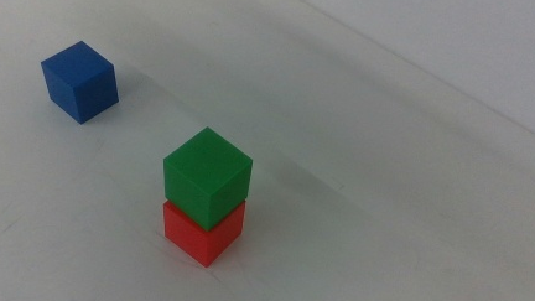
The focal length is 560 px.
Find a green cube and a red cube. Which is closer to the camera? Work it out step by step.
Green cube: at (207, 166), depth: about 42.6 cm
Red cube: at (202, 244), depth: about 47.2 cm
Depths: 42.6 < 47.2
Closer: green cube
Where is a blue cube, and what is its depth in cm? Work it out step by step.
Position in the image: (78, 72)
Edges: (65, 50), (98, 113)
Apparent size = sqrt((98 - 65)^2 + (113 - 50)^2) = 71 px
True size: about 6.8 cm
Depth = focal length * true size / apparent size = 560 * 6.8 / 71 = 53.6 cm
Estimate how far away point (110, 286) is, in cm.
47.9
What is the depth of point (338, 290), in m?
0.49
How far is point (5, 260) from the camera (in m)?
0.49
